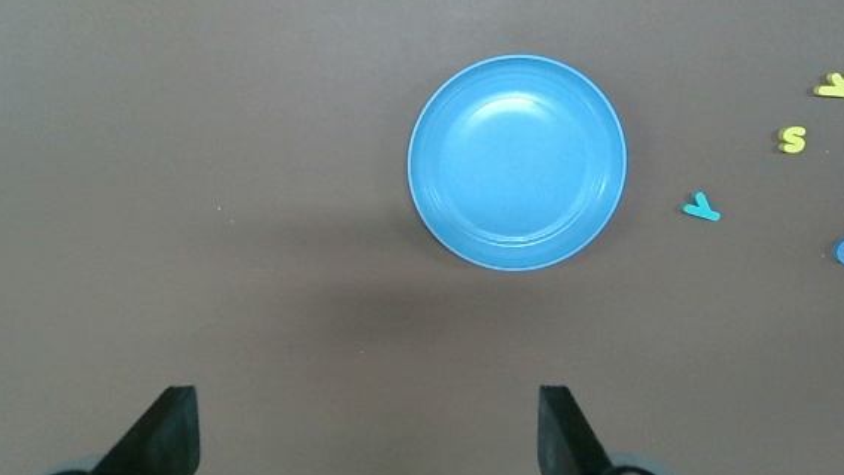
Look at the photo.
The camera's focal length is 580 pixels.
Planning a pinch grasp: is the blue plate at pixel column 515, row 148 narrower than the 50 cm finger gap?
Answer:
yes
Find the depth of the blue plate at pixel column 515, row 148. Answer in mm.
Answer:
539 mm
